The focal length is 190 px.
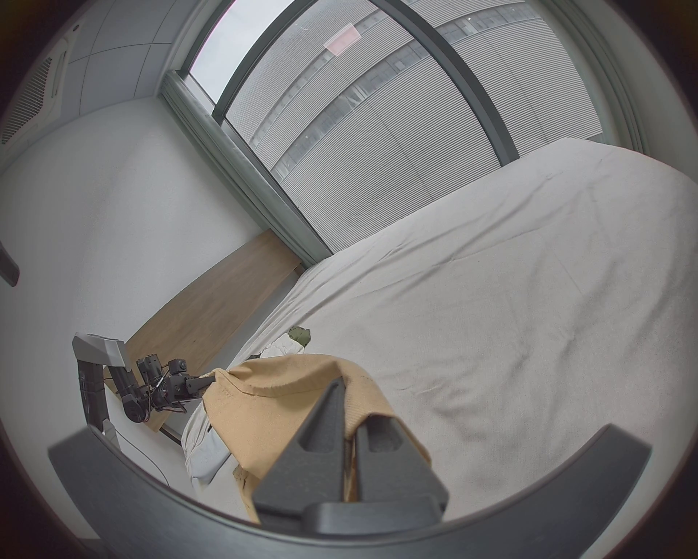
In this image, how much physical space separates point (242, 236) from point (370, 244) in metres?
1.023

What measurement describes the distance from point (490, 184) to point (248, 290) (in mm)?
1445

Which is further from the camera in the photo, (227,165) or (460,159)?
(227,165)

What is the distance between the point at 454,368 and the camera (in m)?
0.232

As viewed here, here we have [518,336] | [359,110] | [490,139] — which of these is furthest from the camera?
[359,110]

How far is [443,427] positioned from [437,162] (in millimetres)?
1229

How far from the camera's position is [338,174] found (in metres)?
1.183

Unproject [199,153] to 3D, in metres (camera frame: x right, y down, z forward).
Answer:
(-1.316, -1.114, 1.187)

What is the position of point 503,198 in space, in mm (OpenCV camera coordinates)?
(509, -268, 476)

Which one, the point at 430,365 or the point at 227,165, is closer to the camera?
the point at 430,365

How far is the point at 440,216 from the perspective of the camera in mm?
695

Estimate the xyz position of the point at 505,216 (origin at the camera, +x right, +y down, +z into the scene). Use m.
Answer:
(0.430, -0.174, 0.405)

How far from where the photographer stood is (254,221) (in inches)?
57.88

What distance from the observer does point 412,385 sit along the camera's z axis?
10.06 inches

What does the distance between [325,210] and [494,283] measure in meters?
1.278

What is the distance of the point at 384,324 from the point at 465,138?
115.0cm

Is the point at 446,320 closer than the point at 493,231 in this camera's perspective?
Yes

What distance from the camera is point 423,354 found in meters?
0.287

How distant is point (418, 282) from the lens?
1.493 feet

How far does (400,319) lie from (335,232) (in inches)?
45.68

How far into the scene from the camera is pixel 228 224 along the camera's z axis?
4.190ft

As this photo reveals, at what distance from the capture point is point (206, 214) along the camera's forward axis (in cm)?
115.5

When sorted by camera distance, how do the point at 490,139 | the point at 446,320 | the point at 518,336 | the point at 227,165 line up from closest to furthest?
the point at 518,336
the point at 446,320
the point at 490,139
the point at 227,165
